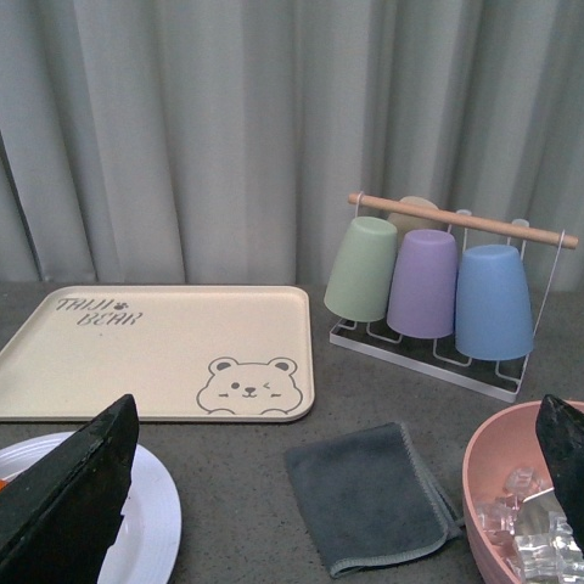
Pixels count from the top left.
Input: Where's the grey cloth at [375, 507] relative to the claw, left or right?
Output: right
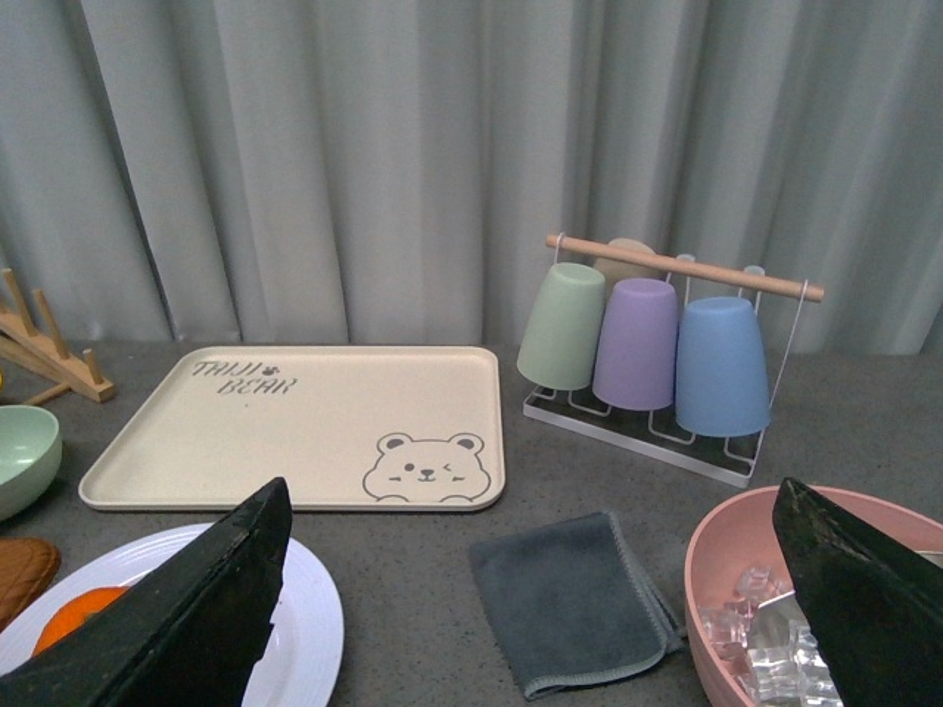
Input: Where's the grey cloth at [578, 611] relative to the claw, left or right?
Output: right
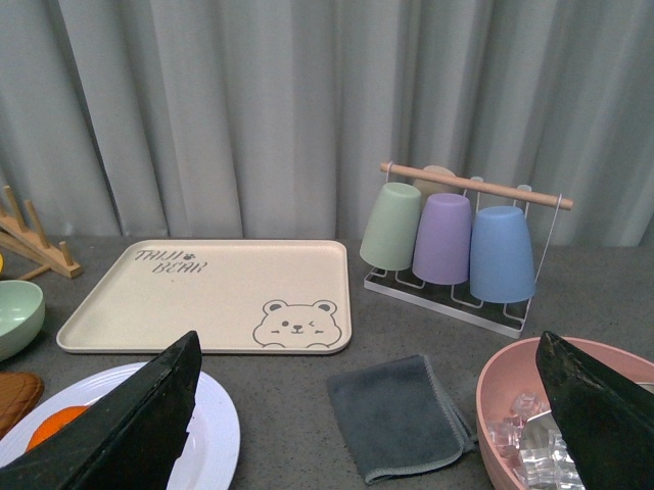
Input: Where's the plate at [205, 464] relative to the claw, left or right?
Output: left
